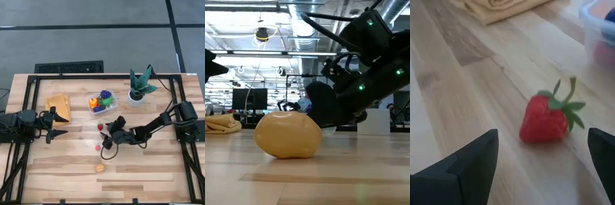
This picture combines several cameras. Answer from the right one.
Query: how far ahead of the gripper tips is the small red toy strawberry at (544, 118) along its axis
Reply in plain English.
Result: In the pointing direction, the distance still to close between the jaws and the small red toy strawberry at (544, 118) is 0.4 in.
